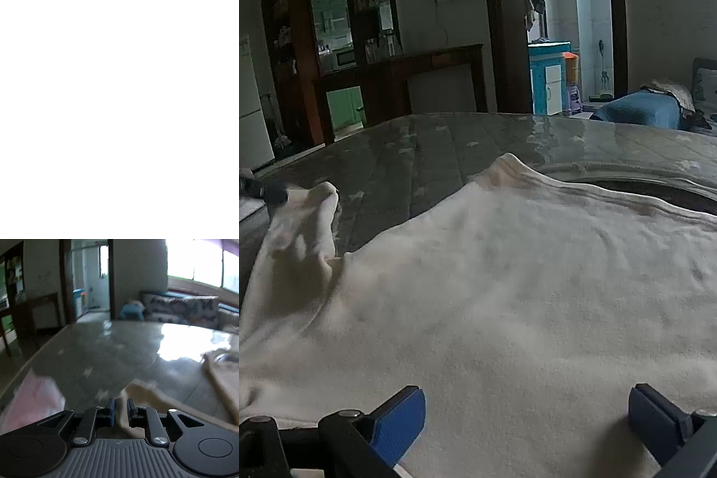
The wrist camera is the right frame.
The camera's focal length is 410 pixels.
**Question:** Depth to point (340, 307), please.
**Answer:** 9.2 inches.

**Question:** Depth to the cream shirt at (526, 310), please.
**Answer:** 8.7 inches.

**Question:** Depth to point (244, 27), please.
**Answer:** 142.7 inches.

**Question:** Depth to point (413, 83), please.
**Answer:** 109.5 inches.

**Question:** Depth to point (662, 423), please.
**Answer:** 3.8 inches.

**Question:** Depth to point (247, 64), please.
**Answer:** 135.7 inches.

